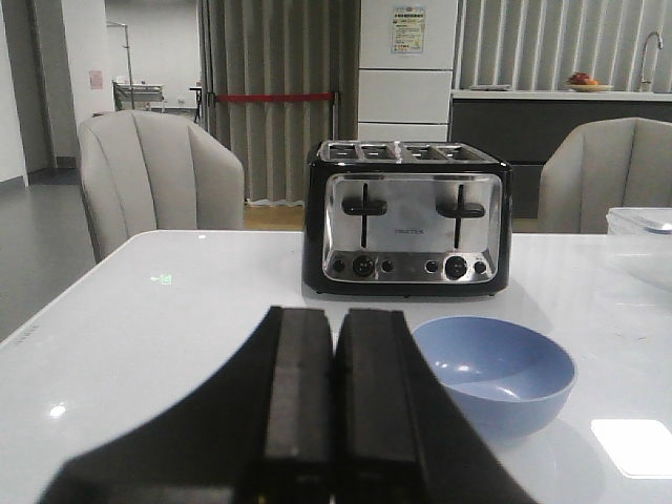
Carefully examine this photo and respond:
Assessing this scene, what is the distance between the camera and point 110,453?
0.065 m

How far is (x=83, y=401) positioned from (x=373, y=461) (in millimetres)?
455

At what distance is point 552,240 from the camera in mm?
903

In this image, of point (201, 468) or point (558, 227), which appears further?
point (558, 227)

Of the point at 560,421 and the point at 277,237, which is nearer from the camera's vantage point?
the point at 560,421

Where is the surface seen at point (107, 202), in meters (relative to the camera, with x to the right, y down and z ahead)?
(-0.587, -0.068, 1.326)

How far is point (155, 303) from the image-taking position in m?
0.640

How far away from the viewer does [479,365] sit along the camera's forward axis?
0.479m

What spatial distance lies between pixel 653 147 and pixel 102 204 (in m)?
1.590

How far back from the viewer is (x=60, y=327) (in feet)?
1.900

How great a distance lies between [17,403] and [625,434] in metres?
0.505

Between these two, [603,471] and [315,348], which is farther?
[603,471]

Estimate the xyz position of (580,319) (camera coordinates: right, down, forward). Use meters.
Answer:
(0.288, 0.108, 0.613)

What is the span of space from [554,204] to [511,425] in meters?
1.409

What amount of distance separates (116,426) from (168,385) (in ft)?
0.201

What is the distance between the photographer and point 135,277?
2.356 ft

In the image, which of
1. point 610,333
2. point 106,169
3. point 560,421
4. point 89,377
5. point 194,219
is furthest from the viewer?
point 194,219

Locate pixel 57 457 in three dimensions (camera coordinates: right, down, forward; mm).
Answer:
(-206, 169, 382)

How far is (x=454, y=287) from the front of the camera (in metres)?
0.643

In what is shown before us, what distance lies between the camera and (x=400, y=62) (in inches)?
125.53

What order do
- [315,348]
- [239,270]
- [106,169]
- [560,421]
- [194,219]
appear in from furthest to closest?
[194,219] → [106,169] → [239,270] → [560,421] → [315,348]

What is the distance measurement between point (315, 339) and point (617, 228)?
0.816m

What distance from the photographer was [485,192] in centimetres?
62.1
